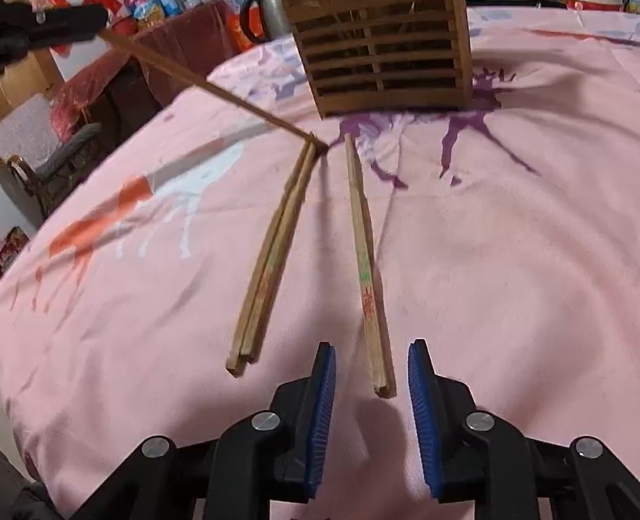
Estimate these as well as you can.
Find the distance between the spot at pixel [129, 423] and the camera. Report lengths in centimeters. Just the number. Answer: 15.7
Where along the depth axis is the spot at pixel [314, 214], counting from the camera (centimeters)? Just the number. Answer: 22.3
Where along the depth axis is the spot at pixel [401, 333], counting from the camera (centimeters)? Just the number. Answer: 14.5
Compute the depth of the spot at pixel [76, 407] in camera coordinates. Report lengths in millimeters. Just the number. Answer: 175
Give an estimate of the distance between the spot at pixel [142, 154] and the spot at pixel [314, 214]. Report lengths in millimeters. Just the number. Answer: 366
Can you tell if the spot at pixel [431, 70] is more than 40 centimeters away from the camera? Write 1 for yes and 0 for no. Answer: 0
